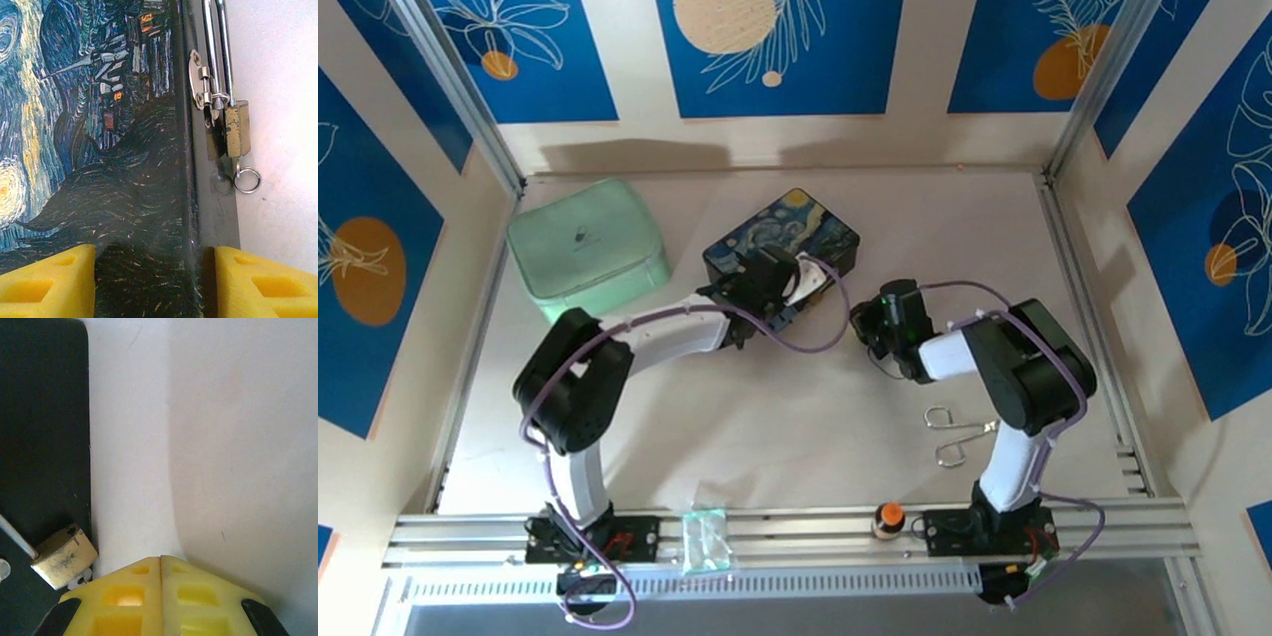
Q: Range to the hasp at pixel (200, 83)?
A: 3.7 inches
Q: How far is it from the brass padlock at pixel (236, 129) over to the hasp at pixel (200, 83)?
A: 1.4 inches
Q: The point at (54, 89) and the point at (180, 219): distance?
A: 3.0 inches
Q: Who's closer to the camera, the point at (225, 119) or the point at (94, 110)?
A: the point at (94, 110)
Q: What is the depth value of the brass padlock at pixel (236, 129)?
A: 4.8 inches
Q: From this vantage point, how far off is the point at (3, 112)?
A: 5.0 inches
